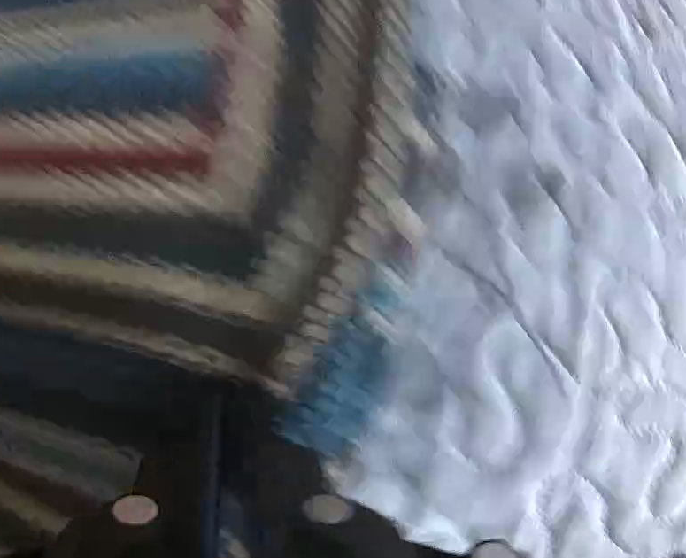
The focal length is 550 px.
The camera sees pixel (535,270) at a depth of 20.0 centimeters.
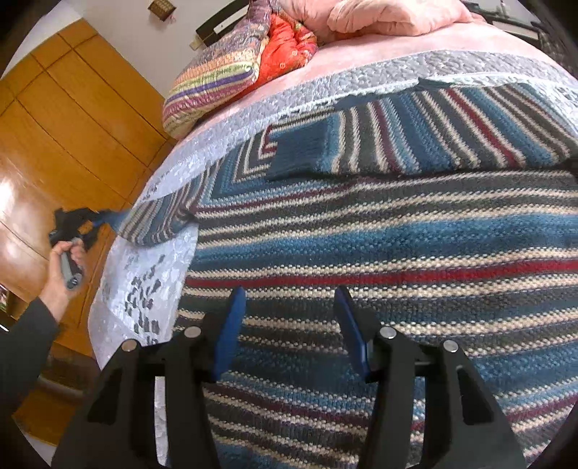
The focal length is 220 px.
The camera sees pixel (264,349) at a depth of 16.3 centimeters.
